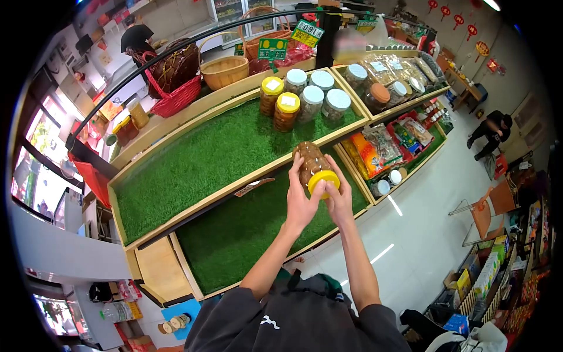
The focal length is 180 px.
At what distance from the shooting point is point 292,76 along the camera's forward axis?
0.543m

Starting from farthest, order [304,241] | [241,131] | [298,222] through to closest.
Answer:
1. [304,241]
2. [241,131]
3. [298,222]

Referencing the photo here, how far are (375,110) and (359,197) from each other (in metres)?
0.525

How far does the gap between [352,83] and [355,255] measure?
2.396 ft

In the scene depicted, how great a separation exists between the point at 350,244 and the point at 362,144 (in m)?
0.777

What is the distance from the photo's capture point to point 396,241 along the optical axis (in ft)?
5.515

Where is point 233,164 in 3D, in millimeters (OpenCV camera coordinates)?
(-194, -73, 629)

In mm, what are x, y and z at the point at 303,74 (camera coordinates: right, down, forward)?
(55, -381, 541)

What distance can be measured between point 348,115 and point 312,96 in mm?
260

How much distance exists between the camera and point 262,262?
1.314ft

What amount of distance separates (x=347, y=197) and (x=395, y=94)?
0.594m

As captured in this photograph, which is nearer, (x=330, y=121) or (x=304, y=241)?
(x=330, y=121)

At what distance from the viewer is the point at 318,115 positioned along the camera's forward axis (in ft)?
2.252

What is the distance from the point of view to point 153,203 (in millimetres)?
562

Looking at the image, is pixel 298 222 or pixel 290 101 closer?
pixel 298 222

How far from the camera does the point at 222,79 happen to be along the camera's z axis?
0.651 metres

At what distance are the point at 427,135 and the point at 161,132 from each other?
5.465 feet

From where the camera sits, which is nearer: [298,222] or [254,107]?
[298,222]

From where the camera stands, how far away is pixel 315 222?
3.101ft

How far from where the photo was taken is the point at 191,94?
0.618 metres

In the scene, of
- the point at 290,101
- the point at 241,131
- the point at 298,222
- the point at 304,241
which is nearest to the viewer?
the point at 298,222

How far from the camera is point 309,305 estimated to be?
1.228ft

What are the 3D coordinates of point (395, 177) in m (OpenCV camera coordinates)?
(0.643, -0.041, 0.932)
